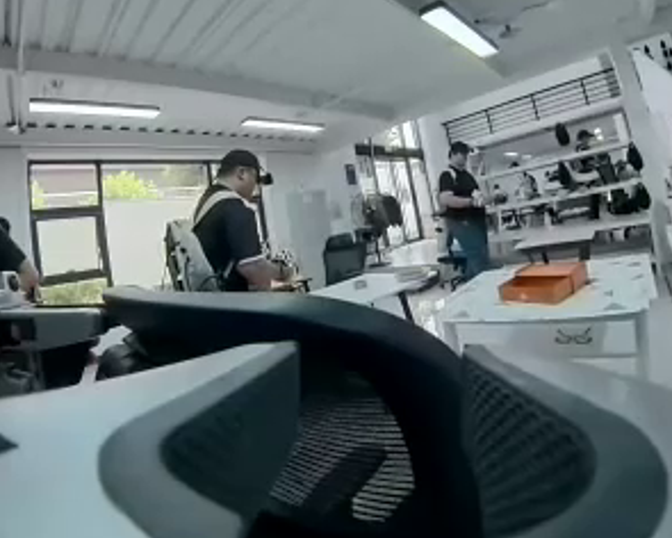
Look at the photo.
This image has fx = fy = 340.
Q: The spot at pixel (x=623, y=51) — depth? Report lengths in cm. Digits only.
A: 249.9
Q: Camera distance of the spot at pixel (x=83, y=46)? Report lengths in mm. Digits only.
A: 2089
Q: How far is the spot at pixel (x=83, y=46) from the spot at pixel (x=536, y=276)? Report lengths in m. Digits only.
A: 3.449
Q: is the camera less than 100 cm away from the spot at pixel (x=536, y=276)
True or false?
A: False.
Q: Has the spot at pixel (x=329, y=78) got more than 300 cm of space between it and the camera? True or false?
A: True.
